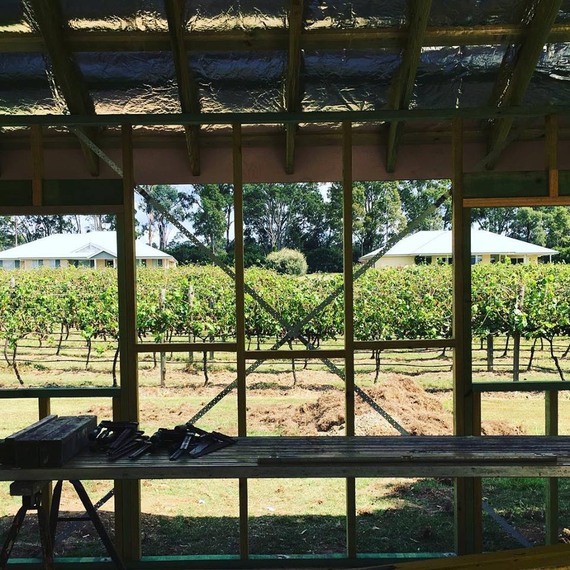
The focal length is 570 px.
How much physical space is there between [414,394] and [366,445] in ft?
19.5

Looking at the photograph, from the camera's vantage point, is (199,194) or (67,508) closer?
(67,508)

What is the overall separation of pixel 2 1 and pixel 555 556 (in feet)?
12.1

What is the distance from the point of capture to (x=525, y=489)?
5848 mm

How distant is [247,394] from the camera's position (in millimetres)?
8586

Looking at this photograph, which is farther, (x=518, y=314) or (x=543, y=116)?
(x=518, y=314)

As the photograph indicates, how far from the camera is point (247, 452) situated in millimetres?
2857

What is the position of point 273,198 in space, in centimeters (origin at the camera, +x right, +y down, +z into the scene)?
(-16, -122, 795)

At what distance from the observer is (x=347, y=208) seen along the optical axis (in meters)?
3.75

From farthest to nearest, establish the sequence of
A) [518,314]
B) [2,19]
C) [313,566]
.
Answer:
1. [518,314]
2. [313,566]
3. [2,19]

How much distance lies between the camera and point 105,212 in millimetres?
3725

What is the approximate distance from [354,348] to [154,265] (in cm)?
484

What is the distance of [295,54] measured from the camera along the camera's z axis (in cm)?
334

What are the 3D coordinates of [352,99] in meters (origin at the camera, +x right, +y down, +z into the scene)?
(0.44, -1.22, 3.73)

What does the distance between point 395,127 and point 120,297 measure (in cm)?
218

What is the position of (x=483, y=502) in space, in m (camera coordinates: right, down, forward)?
(1.35, 1.48, 3.86)

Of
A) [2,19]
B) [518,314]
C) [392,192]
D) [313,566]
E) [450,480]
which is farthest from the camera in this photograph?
[392,192]

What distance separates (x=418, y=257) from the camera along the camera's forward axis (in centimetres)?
850

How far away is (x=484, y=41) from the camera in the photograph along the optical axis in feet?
11.0

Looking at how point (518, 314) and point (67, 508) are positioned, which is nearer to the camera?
point (67, 508)

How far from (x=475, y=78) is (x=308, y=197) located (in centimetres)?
461

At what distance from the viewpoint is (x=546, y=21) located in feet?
10.2

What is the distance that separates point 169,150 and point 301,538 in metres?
3.22
